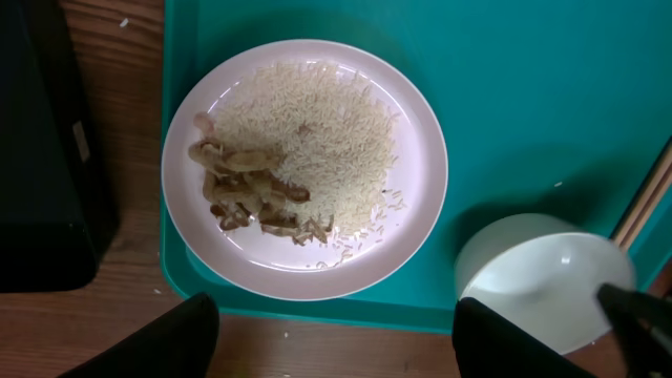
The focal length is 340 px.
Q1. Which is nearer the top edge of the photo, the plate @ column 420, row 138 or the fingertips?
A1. the plate @ column 420, row 138

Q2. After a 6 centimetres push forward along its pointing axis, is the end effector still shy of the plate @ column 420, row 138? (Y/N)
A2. Y

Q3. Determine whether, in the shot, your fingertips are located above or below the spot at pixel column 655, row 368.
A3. above

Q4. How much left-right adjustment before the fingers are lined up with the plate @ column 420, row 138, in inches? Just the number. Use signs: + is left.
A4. -2.2

